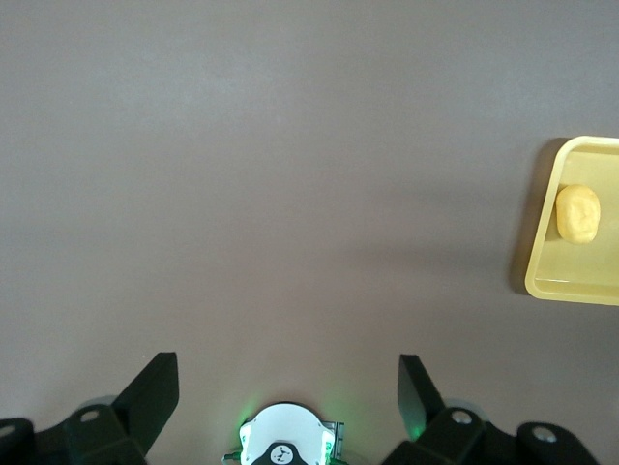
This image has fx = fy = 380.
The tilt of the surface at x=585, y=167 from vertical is 88 degrees.
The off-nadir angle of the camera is 15 degrees.
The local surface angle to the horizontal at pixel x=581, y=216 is 20 degrees.
